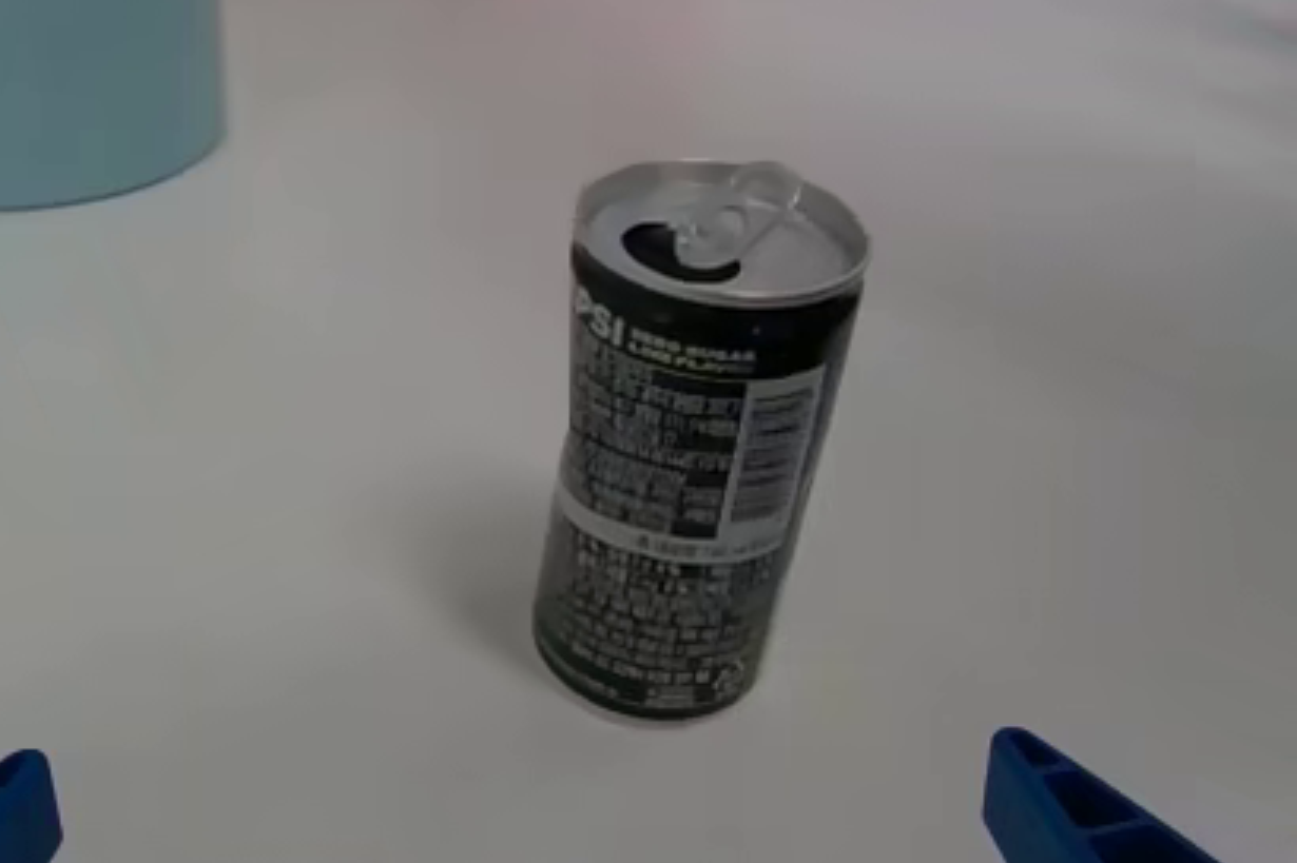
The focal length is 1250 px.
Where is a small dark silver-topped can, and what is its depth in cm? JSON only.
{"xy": [710, 352], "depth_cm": 20.3}
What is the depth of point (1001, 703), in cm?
26.5
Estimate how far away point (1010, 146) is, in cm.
51.8
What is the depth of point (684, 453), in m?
0.216
